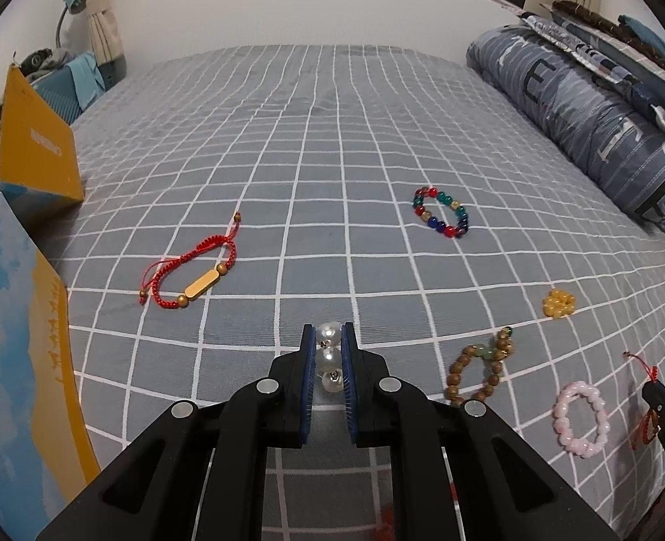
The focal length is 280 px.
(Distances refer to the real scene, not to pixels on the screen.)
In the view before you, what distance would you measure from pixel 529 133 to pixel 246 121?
0.703 metres

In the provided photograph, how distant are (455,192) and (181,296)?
29.1 centimetres

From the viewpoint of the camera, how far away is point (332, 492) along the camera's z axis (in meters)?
0.110

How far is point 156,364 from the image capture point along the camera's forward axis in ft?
0.466

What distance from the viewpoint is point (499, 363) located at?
142 millimetres

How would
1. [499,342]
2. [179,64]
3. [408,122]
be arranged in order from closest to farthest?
1. [499,342]
2. [408,122]
3. [179,64]

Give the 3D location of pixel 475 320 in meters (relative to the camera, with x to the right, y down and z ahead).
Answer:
(0.101, 0.035, 0.175)

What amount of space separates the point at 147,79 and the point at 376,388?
3.597 feet

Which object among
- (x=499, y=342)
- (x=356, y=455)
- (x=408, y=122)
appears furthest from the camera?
(x=408, y=122)

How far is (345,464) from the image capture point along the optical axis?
4.69 inches

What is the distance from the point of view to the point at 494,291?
7.60 inches

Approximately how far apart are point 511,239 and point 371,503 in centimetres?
25.9

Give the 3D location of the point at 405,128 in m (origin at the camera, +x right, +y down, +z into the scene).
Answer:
(0.126, -0.242, 0.415)

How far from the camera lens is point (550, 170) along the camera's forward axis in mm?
390

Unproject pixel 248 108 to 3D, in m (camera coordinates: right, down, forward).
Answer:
(-0.159, -0.309, 0.445)

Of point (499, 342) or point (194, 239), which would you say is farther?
point (194, 239)

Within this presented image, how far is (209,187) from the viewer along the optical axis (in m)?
0.263

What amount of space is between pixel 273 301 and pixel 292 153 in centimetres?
21.8

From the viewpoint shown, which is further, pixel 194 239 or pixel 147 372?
pixel 194 239

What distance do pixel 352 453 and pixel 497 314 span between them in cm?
14.1

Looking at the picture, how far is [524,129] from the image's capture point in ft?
1.770

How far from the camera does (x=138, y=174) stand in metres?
0.291
